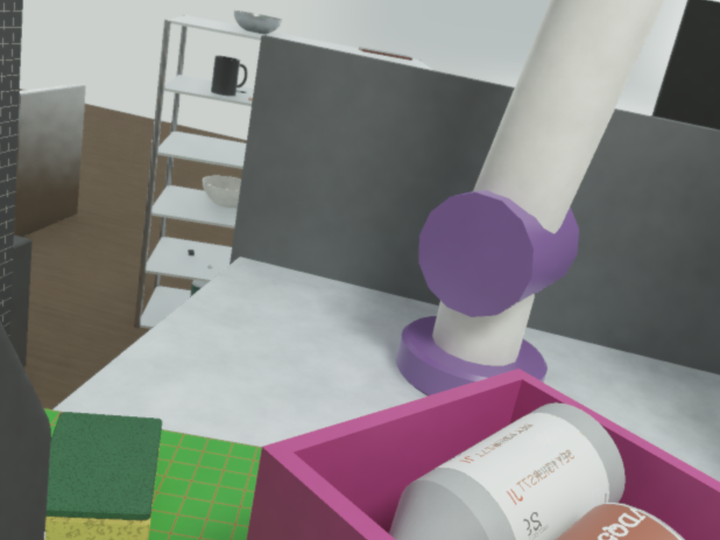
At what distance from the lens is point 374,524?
1.061 feet

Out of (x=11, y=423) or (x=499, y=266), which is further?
(x=499, y=266)

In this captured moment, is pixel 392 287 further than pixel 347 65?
Yes

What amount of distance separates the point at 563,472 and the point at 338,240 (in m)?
0.569

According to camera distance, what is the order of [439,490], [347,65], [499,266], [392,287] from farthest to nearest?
[392,287]
[347,65]
[499,266]
[439,490]

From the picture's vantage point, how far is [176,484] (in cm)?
51.7

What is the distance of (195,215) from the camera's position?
2173mm

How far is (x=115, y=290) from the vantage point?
2.438 m

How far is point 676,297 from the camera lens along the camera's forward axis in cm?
86.6

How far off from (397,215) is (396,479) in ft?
1.651

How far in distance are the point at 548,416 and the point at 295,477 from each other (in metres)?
0.147

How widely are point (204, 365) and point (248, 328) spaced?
0.095 m

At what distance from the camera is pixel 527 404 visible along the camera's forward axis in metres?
0.482

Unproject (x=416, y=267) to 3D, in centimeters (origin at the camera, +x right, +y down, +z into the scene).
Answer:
(6.6, -0.3, 91.4)

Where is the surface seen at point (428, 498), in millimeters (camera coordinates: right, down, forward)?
(32, 106, 363)

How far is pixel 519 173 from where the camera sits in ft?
2.114

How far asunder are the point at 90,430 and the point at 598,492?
1.016 feet

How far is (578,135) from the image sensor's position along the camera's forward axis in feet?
2.058

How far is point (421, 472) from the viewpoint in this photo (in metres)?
0.444

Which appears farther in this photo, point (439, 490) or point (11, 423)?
point (439, 490)

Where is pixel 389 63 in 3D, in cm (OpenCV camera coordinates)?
(3.2, -22.4, 85.2)

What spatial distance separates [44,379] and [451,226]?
59.01 inches

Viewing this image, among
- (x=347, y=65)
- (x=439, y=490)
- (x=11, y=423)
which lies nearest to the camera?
(x=11, y=423)
